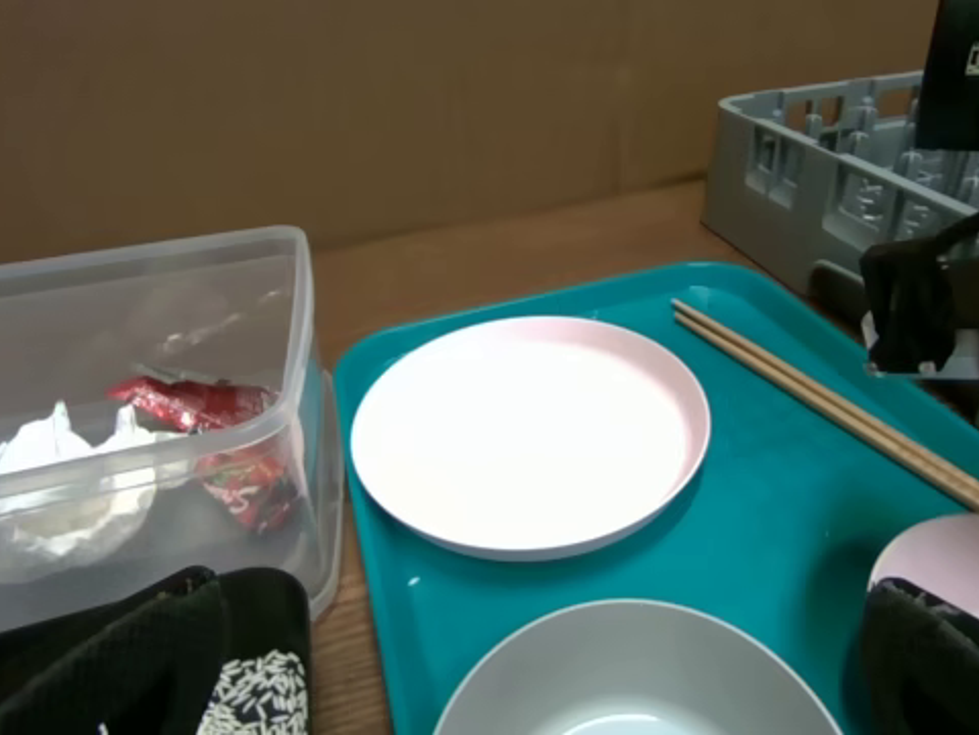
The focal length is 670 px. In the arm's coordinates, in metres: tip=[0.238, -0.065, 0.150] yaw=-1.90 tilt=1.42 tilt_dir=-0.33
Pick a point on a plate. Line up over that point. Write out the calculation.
Plate: at (529, 442)
Going straight down, the gripper lands: below the image
Offset right in the image ≈ -0.014 m
Offset up in the image ≈ 0.214 m
Image right, in the arm's axes = (cos(yaw), sin(yaw)) = (cos(-1.90), sin(-1.90)) = (-0.323, -0.946)
Image up, in the arm's axes = (-sin(yaw), cos(yaw)) = (0.946, -0.323)
Move = offset right × image right + offset up × image up = -0.014 × (-0.323, -0.946) + 0.214 × (0.946, -0.323) = (0.207, -0.056) m
Goal = tip + move = (0.238, -0.065) + (0.207, -0.056) = (0.445, -0.121) m
Length of the move = √(0.207² + (-0.056)²) = 0.214 m
Lined up to begin with (within 0.02 m)? 0.214 ≥ 0.02, so no
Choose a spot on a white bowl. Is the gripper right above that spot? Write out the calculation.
White bowl: at (623, 666)
Going straight down, the gripper lands: below the image
Offset right in the image ≈ 0.022 m
Offset up in the image ≈ 0.071 m
Image right, in the arm's axes = (cos(yaw), sin(yaw)) = (cos(-1.90), sin(-1.90)) = (-0.323, -0.946)
Image up, in the arm's axes = (-sin(yaw), cos(yaw)) = (0.946, -0.323)
Move = offset right × image right + offset up × image up = 0.022 × (-0.323, -0.946) + 0.071 × (0.946, -0.323) = (0.060, -0.044) m
Goal = tip + move = (0.238, -0.065) + (0.060, -0.044) = (0.298, -0.109) m
Length of the move = √(0.060² + (-0.044)²) = 0.074 m
Lined up (within 0.02 m)? 0.074 ≥ 0.02, so no
